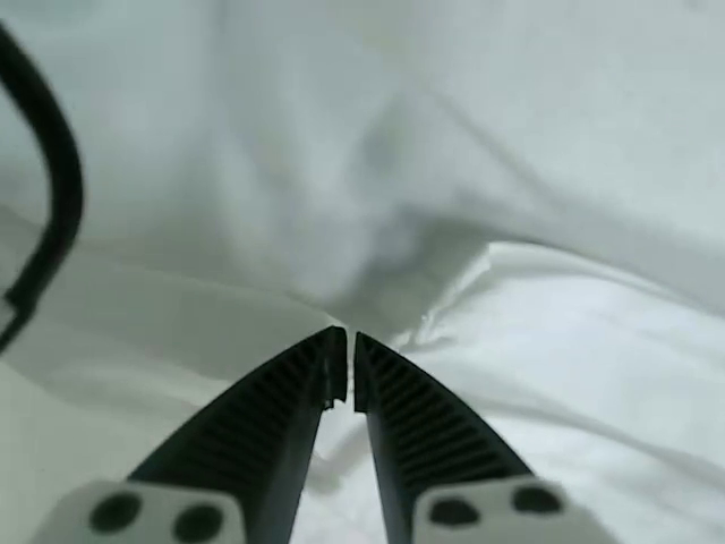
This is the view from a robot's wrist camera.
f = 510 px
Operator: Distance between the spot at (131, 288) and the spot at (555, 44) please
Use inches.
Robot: 5.2 inches
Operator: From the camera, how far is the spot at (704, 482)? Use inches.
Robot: 6.9 inches
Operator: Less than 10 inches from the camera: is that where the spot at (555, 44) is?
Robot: yes
